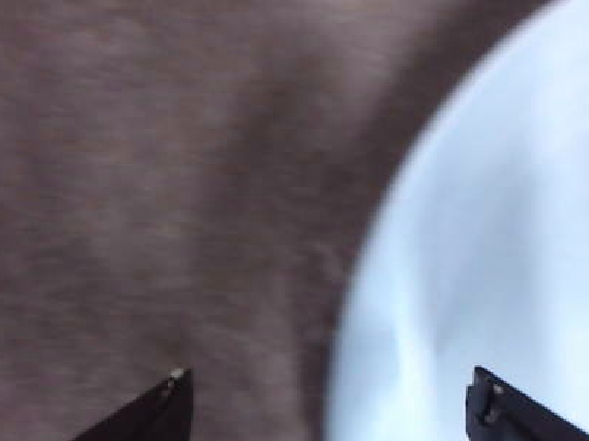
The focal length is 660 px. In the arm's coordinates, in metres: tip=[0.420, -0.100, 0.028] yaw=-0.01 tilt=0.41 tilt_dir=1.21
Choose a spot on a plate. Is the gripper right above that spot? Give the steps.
Plate: at (583, 273)
Going straight down, the gripper lands at: (315, 372)
Offset right in the image ≈ 0.067 m
Offset up in the image ≈ 0.023 m
Image right, in the arm's axes = (cos(yaw), sin(yaw)) = (cos(-0.01), sin(-0.01)) = (1.000, -0.010)
Image up, in the arm's axes = (-sin(yaw), cos(yaw)) = (0.010, 1.000)
Move = offset right × image right + offset up × image up = 0.067 × (1.000, -0.010) + 0.023 × (0.010, 1.000) = (0.067, 0.022) m
New position = tip + move = (0.420, -0.100) + (0.067, 0.022) = (0.487, -0.078) m
Distance to move = √(0.067² + 0.022²) = 0.071 m
Lined up (within 0.02 m)? 0.071 ≥ 0.02, so no
